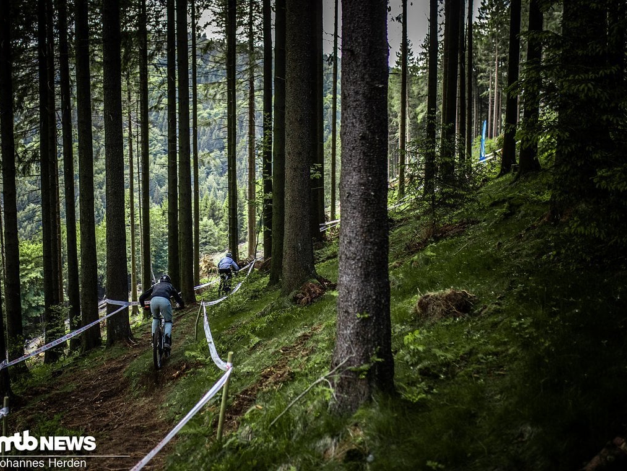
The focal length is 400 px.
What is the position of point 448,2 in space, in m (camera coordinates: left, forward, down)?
(-5.57, 16.31, -9.58)

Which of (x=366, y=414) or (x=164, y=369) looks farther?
(x=164, y=369)

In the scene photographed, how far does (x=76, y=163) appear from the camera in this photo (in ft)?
214

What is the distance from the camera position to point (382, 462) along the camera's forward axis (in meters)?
3.81

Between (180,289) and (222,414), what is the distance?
11.6 m

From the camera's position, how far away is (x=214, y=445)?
5555 mm

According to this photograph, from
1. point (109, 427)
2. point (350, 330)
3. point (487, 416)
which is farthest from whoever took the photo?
point (109, 427)

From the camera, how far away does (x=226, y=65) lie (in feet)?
62.8

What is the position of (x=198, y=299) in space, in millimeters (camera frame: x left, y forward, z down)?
(5007, 17735, 2783)

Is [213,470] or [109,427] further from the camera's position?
[109,427]

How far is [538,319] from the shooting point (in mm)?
5183

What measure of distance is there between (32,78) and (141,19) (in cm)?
458

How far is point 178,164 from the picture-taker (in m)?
15.3

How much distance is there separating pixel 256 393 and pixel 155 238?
60402 millimetres

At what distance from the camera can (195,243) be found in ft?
80.3

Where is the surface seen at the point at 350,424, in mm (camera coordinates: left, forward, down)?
(-409, 4371, 2071)

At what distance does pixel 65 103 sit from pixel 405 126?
16.3m

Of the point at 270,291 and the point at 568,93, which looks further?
the point at 270,291

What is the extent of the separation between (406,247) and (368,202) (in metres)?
7.39

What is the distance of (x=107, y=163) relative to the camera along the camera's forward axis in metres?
11.9

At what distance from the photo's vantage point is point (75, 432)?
7739 mm

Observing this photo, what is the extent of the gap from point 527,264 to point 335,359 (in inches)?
167

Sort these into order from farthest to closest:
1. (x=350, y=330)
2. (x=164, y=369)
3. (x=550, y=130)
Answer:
(x=164, y=369) → (x=550, y=130) → (x=350, y=330)
